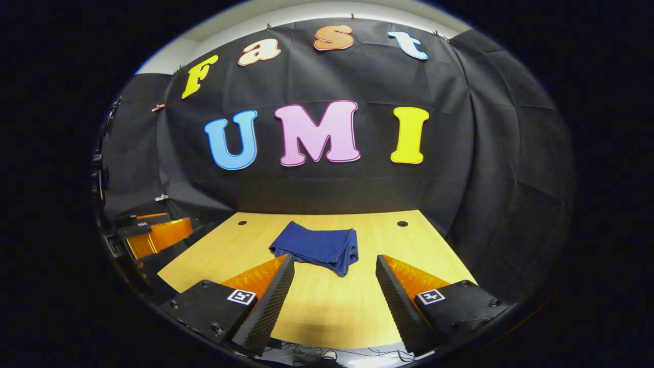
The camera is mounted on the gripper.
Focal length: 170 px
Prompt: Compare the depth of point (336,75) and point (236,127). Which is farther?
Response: Point (236,127).

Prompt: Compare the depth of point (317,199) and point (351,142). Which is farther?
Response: Point (317,199).

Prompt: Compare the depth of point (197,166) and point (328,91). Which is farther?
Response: Point (197,166).

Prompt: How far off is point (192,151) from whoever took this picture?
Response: 649 mm.

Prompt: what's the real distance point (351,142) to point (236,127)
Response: 541 mm.

